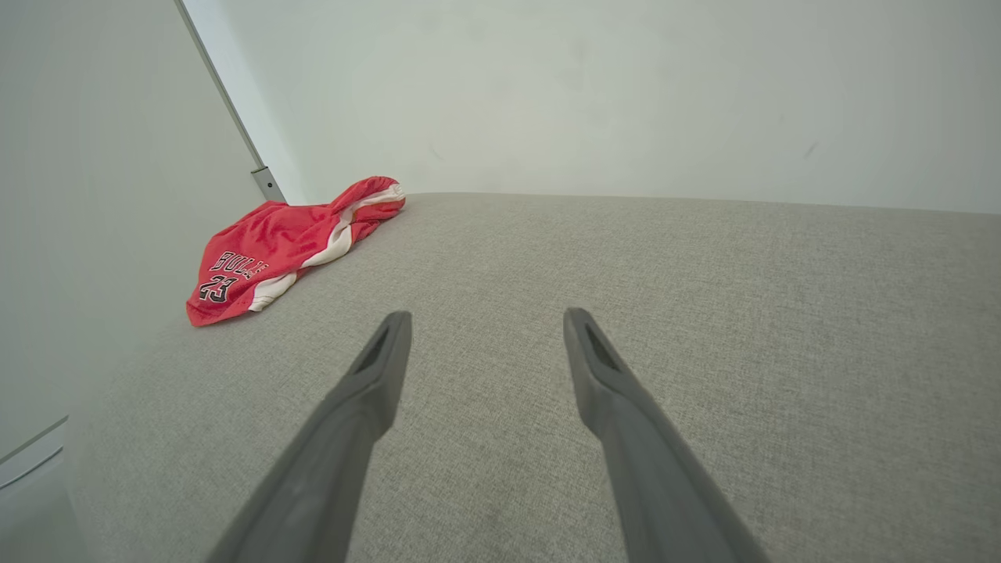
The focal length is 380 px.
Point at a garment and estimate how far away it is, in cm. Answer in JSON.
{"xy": [286, 239], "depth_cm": 40.3}
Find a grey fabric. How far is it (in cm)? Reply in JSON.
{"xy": [798, 317], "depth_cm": 19.5}
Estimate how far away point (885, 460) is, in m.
0.132
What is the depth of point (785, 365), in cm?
17.4
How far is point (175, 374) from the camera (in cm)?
31.3
